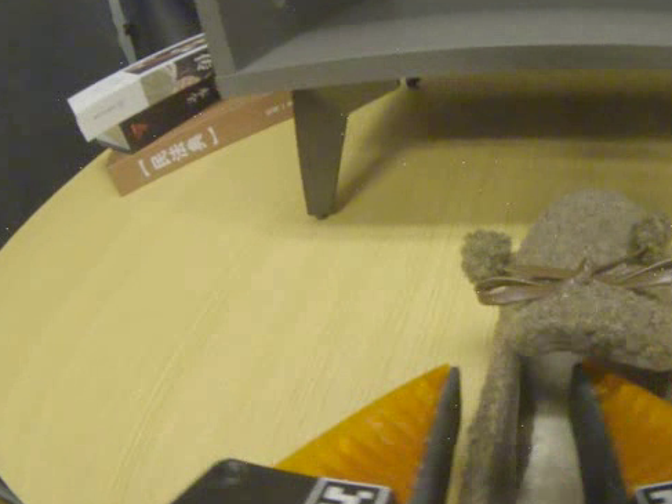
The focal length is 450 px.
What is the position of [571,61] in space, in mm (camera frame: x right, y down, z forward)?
(95, -93, 152)

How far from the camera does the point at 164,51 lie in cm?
52.5

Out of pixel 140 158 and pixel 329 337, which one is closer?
pixel 329 337

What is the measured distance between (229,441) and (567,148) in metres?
0.321

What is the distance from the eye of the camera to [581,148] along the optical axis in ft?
0.945

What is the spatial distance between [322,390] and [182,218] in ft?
0.801

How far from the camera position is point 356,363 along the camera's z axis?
21.5cm

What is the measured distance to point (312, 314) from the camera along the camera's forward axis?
251mm

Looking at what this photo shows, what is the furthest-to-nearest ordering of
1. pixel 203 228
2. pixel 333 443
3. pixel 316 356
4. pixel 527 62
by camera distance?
pixel 203 228 → pixel 316 356 → pixel 527 62 → pixel 333 443

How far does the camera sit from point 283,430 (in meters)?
0.199

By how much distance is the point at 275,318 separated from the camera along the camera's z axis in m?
0.257

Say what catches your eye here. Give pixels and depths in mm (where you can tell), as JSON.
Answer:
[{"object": "fuzzy brown slipper", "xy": [576, 315]}, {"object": "shoe cabinet", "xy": [549, 26]}, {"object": "light wooden floor", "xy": [164, 343], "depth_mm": 270}]

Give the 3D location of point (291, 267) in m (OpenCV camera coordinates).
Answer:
(-0.029, 0.011, 0.286)

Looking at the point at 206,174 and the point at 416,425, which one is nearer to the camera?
the point at 416,425

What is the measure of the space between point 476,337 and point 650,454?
12.7cm

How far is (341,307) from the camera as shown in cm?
24.7

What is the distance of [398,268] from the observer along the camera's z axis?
0.841 feet

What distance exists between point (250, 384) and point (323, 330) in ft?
0.178
